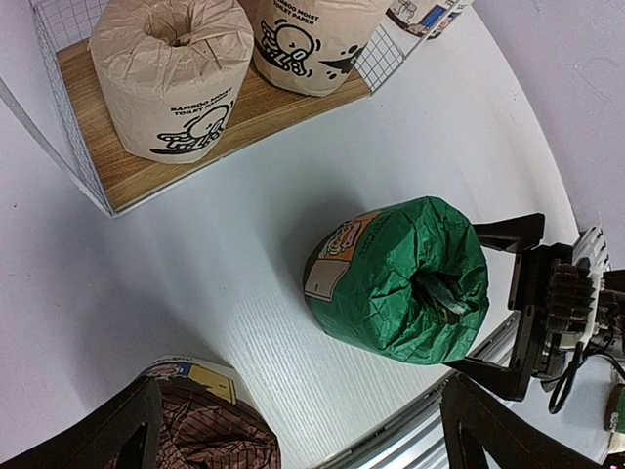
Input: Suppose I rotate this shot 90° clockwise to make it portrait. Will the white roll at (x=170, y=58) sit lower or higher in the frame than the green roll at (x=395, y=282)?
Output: higher
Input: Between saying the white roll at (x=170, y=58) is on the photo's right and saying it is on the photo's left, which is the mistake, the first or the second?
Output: the first
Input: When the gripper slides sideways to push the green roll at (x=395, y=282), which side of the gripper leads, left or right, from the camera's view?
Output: right
